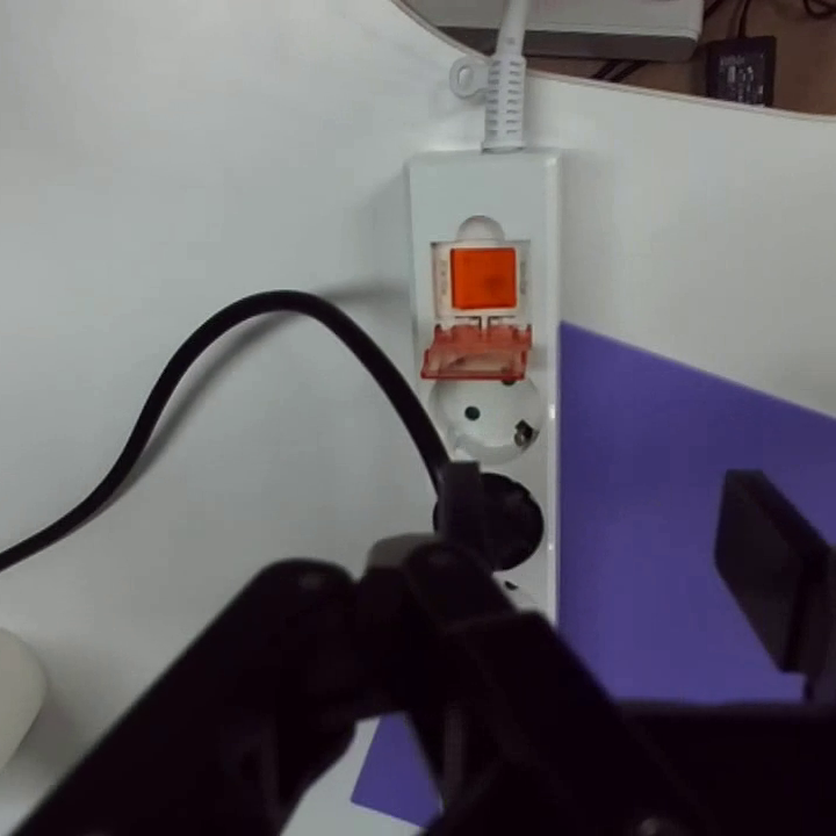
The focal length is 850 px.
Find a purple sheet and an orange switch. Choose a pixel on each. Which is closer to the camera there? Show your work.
Purple sheet: at (665, 425), depth ≈ 32.9 cm
Orange switch: at (485, 268), depth ≈ 27.5 cm
Compare the depths: 27.5 < 32.9
Closer to the camera: orange switch
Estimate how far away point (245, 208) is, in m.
0.32
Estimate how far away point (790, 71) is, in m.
0.94
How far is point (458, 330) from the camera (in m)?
0.28
